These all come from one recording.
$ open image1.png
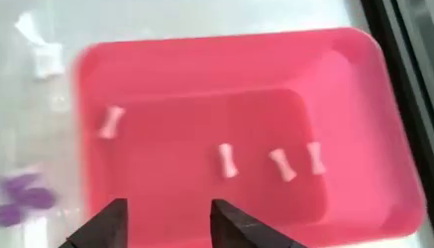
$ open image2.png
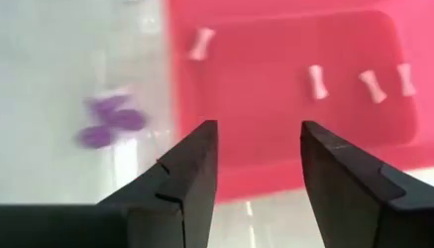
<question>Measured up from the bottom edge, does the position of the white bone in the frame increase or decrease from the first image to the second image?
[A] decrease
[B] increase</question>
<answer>B</answer>
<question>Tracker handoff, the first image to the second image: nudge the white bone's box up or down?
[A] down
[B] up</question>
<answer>B</answer>
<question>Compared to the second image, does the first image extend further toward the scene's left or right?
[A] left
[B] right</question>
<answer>B</answer>
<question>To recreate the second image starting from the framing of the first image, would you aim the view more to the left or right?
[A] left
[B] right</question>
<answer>A</answer>
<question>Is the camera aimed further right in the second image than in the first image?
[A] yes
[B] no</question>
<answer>B</answer>
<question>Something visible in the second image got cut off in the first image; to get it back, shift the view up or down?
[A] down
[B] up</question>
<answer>A</answer>
